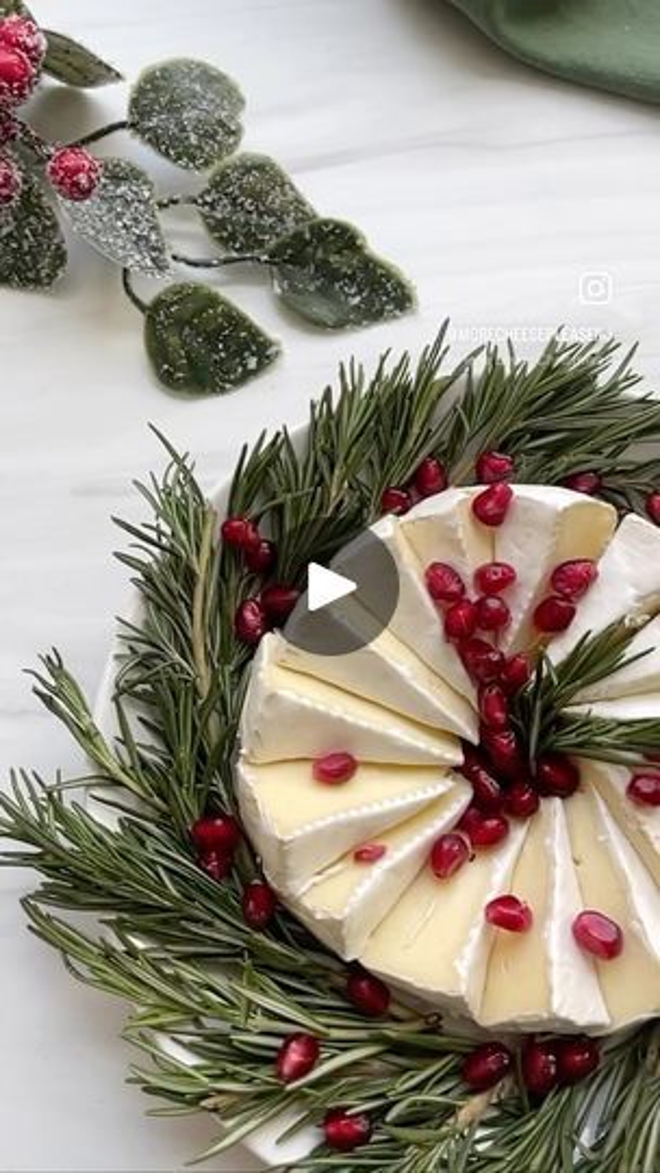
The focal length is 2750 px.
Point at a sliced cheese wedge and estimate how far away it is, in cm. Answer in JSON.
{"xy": [328, 720], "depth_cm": 63.6}
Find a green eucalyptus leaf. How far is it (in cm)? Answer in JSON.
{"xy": [337, 276], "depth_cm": 73.7}
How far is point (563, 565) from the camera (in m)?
0.653
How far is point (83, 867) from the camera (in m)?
0.636
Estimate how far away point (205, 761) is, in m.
0.653
